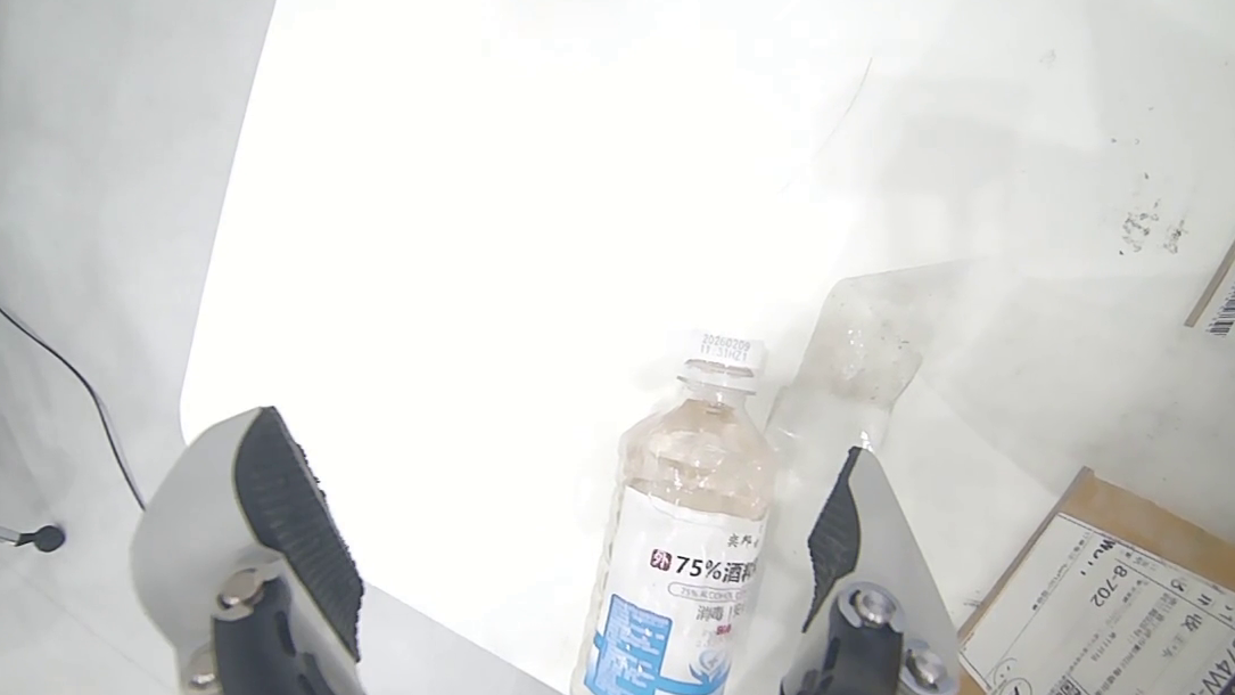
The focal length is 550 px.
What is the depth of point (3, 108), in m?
1.070
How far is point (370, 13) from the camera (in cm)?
25.4
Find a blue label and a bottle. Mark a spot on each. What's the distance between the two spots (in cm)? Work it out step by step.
Blue label: at (623, 670), depth ~ 21.4 cm
Bottle: at (694, 490), depth ~ 19.9 cm
Gap across the image ~ 7.7 cm
Depth gap = 21.4 - 19.9 = 1.5 cm
Distance = sqrt(gap across the image**2 + depth gap**2) = sqrt(7.7**2 + 1.5**2) = 7.8 cm
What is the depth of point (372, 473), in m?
0.301
